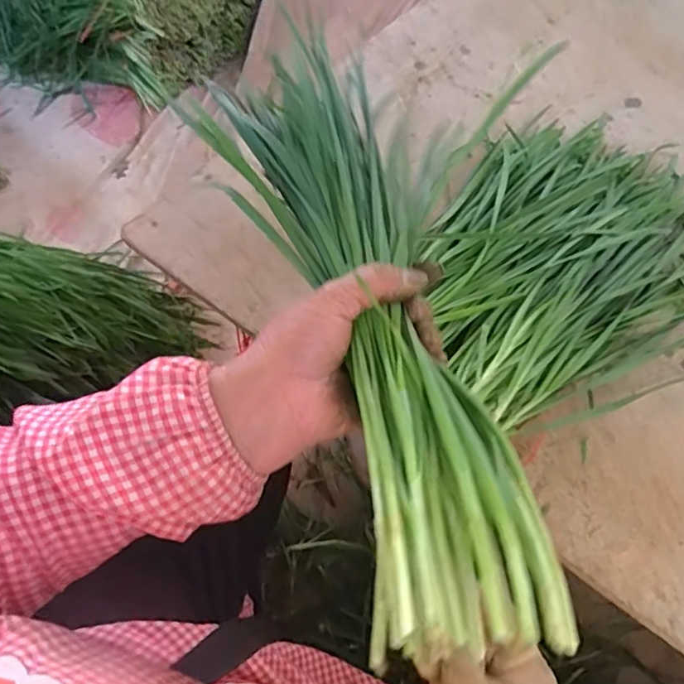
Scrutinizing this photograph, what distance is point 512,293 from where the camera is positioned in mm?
457

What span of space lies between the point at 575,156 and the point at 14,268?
68.6cm

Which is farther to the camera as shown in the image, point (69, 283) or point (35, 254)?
point (35, 254)

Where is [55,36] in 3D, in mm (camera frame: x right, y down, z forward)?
(-582, -620, 1173)

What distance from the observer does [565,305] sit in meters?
0.461

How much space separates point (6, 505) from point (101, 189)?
991 millimetres

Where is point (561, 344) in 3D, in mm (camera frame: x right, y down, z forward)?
(175, 2, 455)

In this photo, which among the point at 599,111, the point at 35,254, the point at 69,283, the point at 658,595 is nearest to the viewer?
the point at 658,595

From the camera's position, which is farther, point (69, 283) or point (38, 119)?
point (38, 119)

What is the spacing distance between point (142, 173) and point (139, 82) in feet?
0.784

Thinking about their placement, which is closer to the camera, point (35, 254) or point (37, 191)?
point (35, 254)

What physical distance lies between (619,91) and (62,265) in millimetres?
791

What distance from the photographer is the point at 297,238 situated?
350 millimetres

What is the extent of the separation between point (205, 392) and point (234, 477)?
0.142ft

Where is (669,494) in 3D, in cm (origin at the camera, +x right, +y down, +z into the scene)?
(25.5, 11.9, 44.1)

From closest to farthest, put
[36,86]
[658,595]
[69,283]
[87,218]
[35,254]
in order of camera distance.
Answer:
[658,595]
[69,283]
[35,254]
[87,218]
[36,86]

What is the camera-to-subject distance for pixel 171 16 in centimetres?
110.7

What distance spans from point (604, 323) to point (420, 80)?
38.4 centimetres

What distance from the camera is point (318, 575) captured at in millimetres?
732

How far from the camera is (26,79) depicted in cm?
124.5

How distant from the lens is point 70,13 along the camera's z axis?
114.5 centimetres

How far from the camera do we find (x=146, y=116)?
1.193 meters

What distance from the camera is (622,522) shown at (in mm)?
432
